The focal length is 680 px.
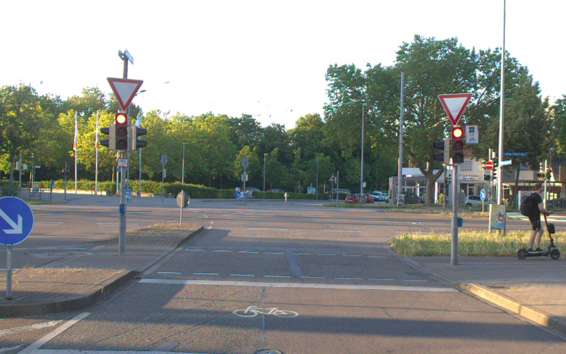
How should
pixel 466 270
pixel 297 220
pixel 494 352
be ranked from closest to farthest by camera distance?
pixel 494 352 → pixel 466 270 → pixel 297 220

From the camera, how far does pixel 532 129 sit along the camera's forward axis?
61.1 meters

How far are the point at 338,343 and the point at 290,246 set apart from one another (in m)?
11.7

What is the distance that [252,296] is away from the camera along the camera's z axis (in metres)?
10.1

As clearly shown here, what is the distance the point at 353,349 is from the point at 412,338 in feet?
2.92

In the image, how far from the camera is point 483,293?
11.0 metres

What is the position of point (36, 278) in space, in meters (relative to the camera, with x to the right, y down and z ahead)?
(-3.77, 1.48, 10.39)

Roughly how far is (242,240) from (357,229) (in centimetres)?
794

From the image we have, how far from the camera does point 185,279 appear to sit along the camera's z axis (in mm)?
11774

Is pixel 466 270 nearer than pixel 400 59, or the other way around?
pixel 466 270

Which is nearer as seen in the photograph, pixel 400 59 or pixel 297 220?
pixel 297 220

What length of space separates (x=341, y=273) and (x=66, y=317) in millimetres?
6464

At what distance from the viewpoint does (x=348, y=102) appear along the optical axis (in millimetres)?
73655

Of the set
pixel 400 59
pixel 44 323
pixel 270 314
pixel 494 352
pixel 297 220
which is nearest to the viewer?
pixel 494 352

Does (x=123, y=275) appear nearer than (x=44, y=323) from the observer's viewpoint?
No

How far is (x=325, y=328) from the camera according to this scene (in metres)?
7.82

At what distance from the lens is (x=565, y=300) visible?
939cm

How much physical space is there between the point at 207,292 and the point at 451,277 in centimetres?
540

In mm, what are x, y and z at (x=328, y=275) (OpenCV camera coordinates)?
(894, 1847, 13254)

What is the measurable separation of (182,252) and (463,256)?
7.24 m

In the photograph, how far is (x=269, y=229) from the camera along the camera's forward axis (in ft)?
85.1

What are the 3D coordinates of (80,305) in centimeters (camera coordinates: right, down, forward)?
(-262, 158, 873)

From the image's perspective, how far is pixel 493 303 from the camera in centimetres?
994
